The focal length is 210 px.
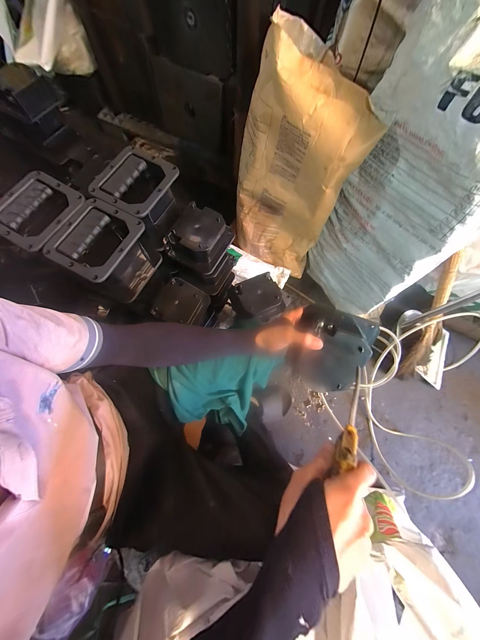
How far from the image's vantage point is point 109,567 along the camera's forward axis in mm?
591

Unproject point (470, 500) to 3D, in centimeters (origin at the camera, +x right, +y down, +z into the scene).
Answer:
(86.3, 67.4, 78.8)

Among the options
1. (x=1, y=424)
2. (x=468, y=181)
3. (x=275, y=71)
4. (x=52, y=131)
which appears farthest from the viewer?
(x=52, y=131)

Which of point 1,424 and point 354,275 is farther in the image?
point 354,275

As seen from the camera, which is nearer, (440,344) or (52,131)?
(52,131)

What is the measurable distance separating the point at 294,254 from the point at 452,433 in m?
0.972

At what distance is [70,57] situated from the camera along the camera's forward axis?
97.3 centimetres

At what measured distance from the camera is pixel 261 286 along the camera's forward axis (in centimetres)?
58.5

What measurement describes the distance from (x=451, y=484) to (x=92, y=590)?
47.80 inches

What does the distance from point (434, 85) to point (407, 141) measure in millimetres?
94

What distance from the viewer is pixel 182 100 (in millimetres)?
987

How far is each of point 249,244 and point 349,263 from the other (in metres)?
0.389

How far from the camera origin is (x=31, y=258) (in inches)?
27.59

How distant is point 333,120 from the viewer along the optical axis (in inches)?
18.82

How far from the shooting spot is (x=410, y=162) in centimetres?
47.9

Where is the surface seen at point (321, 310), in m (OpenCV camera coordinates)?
(0.147, -0.017, 0.380)

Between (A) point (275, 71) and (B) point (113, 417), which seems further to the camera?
(A) point (275, 71)

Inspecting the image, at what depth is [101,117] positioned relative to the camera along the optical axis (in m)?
1.144

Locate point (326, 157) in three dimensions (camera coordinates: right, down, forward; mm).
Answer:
(215, -406, 526)

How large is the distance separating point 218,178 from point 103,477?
125.8 cm

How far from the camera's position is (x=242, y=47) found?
719 mm

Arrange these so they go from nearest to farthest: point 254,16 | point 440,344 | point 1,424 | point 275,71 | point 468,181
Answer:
point 1,424 → point 468,181 → point 275,71 → point 254,16 → point 440,344

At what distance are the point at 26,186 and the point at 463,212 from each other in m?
0.891
